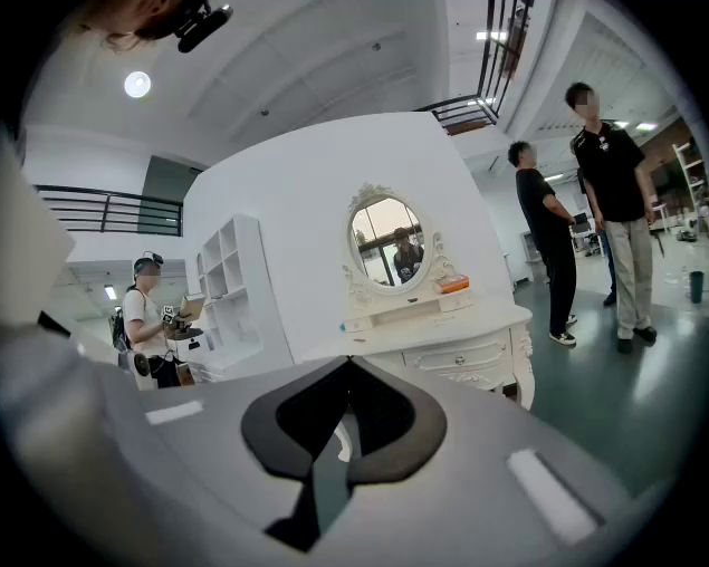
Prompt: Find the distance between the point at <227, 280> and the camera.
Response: Approximately 1290 millimeters.

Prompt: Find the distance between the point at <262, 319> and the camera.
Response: Approximately 1243 millimeters.

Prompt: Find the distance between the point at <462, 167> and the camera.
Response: Approximately 791 millimeters.

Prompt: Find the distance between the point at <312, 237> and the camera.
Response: Approximately 1193 millimeters.

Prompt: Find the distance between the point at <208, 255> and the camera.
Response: Approximately 1474 millimeters.

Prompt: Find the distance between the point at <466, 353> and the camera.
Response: Approximately 498 millimeters.

